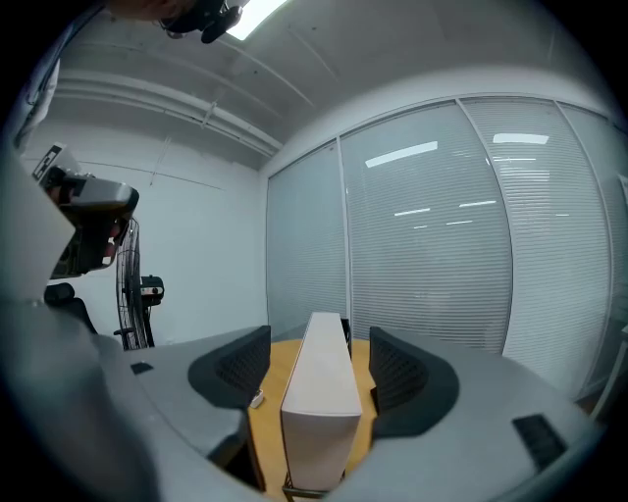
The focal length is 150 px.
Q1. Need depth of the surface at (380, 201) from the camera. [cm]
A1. Approximately 98.3 centimetres.

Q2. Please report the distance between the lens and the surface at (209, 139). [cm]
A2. 145.3 centimetres from the camera.

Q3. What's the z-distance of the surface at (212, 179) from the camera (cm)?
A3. The depth is 150.9 centimetres.

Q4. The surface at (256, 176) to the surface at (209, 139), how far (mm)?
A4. Close to 861 millimetres.

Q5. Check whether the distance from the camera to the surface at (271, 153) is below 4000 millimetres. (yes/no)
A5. Yes

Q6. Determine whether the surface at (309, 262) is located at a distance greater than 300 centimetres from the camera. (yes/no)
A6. No

